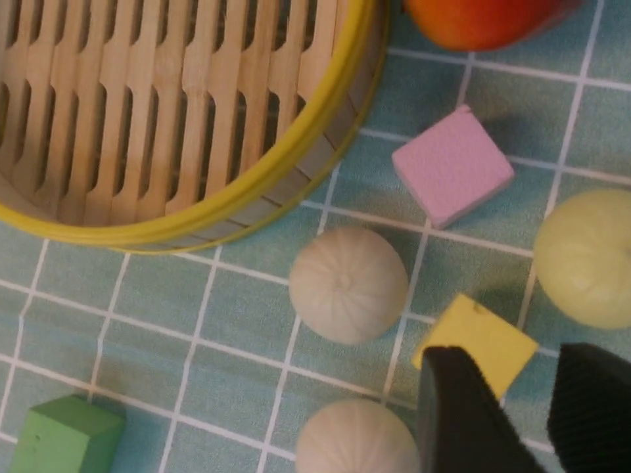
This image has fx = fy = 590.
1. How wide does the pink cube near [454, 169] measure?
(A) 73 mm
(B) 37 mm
B
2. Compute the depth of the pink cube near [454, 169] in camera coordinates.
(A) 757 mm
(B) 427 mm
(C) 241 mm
C
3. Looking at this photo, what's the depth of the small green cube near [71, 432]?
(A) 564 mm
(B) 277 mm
B
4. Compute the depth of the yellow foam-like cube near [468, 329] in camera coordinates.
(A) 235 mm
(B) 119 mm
A
